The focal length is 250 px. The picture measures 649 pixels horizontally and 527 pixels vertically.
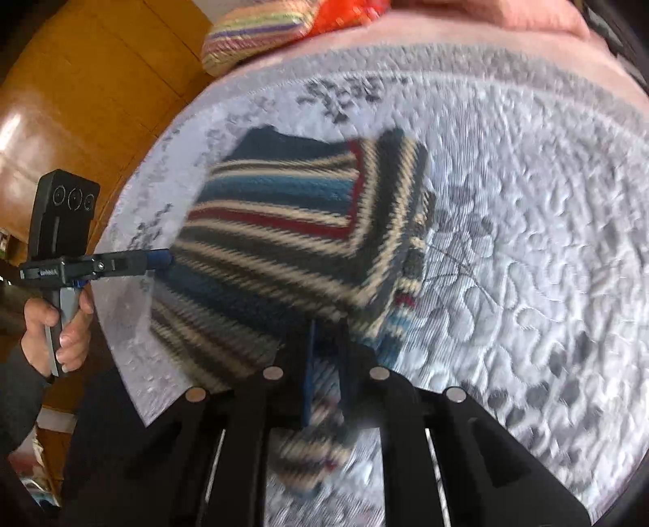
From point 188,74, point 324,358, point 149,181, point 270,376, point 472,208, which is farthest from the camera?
point 188,74

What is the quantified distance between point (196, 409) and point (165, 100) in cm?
221.7

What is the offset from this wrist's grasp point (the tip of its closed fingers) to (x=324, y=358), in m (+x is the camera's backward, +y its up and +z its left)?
(-0.001, -0.014, 0.002)

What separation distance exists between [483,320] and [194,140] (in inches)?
24.31

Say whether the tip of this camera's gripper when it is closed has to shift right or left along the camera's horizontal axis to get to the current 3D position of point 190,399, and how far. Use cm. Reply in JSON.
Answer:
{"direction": "left", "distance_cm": 4.5}

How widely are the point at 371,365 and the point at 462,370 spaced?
92 millimetres

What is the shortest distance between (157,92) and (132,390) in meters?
2.080

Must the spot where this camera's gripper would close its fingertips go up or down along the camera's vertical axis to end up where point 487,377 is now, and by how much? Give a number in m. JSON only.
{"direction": "down", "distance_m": 0.037}

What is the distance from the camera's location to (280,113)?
0.342m

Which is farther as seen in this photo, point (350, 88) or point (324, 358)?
point (350, 88)

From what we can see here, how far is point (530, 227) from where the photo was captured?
0.144 m

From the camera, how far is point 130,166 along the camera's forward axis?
1.302 meters

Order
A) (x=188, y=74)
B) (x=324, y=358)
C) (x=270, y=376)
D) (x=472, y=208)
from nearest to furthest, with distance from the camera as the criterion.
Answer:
(x=270, y=376) → (x=324, y=358) → (x=472, y=208) → (x=188, y=74)

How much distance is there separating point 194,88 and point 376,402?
2381 mm

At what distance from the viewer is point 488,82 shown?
0.213m

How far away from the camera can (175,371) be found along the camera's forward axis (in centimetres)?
23.4

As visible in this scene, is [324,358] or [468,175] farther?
[468,175]

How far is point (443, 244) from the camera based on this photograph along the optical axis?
0.170 metres

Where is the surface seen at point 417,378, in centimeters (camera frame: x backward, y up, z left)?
(-14.5, -7.4, -6.1)

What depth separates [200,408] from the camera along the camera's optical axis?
0.200 ft

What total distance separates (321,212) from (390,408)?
0.404 ft

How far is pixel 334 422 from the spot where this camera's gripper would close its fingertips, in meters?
0.053

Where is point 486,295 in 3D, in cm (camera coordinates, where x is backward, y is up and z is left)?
(-14.5, -2.1, -11.1)

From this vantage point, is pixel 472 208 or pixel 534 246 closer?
pixel 534 246

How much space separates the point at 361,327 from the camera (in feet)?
0.441

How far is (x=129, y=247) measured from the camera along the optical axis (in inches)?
16.32

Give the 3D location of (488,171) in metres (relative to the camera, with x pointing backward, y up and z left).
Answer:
(-0.175, 0.084, -0.144)
